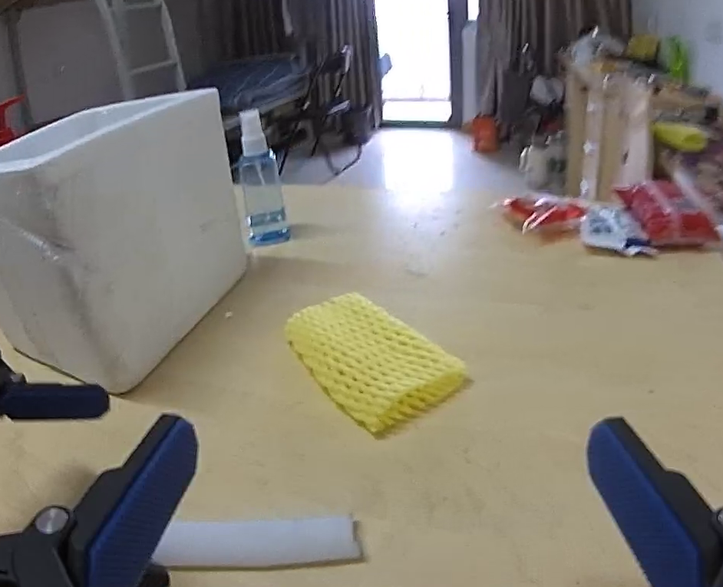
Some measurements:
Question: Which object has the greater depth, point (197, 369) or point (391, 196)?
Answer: point (391, 196)

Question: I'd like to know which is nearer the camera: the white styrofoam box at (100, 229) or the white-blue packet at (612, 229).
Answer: the white styrofoam box

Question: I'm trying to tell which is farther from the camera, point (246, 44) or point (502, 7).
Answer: point (246, 44)

